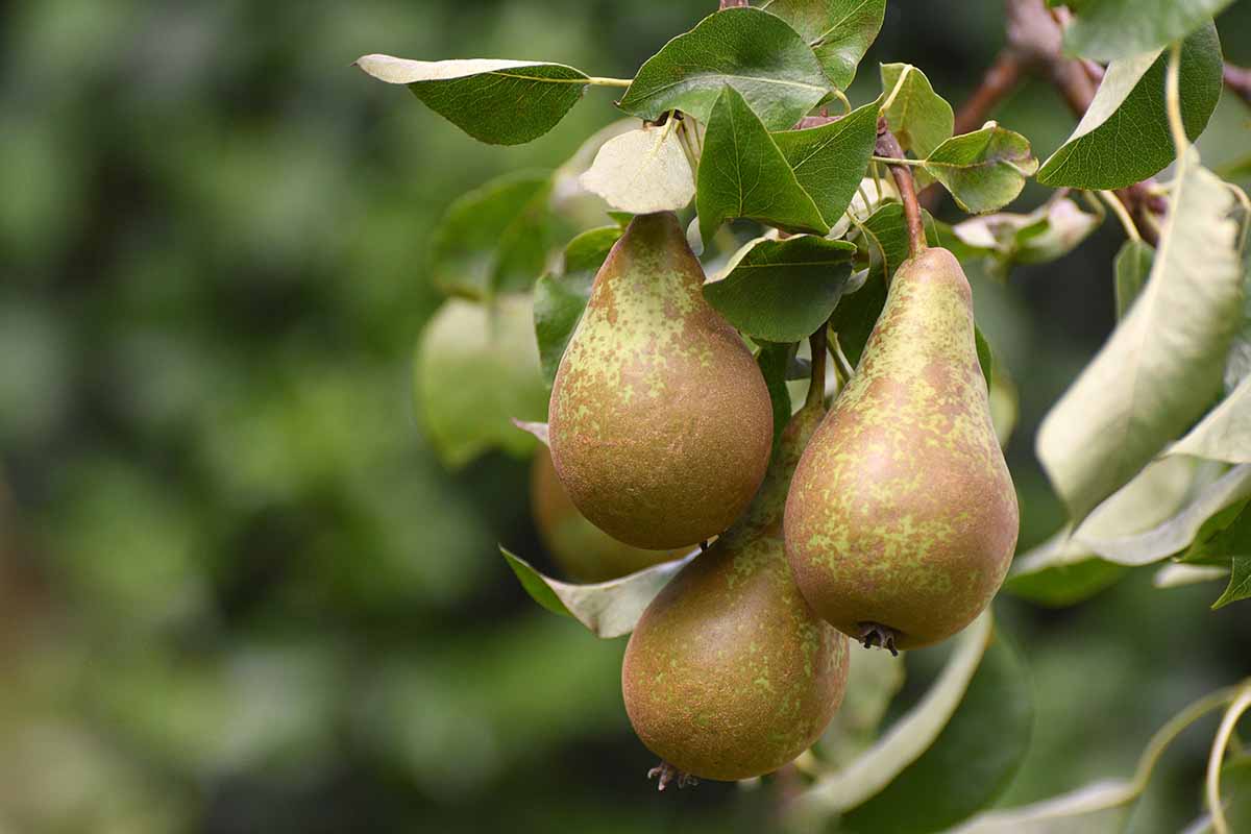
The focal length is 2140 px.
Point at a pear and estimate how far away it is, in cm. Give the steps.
Location: (906, 474)
Opposite edges: (887, 646), (936, 249)
Apparent size = √((936 − 887)² + (646 − 249)²) = 400 px
Real size ≈ 10.2 cm
Distance from the camera = focal length × real size / apparent size = 2140 × 10.2 / 400 = 54.6 cm
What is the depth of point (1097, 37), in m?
0.497
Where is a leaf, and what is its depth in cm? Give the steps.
Location: (487, 93)
Opposite edges: (357, 65), (571, 105)
Apparent size = √((571 − 357)² + (105 − 65)²) = 218 px
Real size ≈ 6.1 cm
Distance from the camera = focal length × real size / apparent size = 2140 × 6.1 / 218 = 59.9 cm
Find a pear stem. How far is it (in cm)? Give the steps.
Location: (903, 187)
Opposite edges: (881, 118), (922, 251)
Apparent size = √((922 − 881)² + (251 − 118)²) = 139 px
Real size ≈ 3.8 cm
Distance from the camera = focal length × real size / apparent size = 2140 × 3.8 / 139 = 58.5 cm
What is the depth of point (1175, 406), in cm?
49.6
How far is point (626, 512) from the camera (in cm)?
56.4
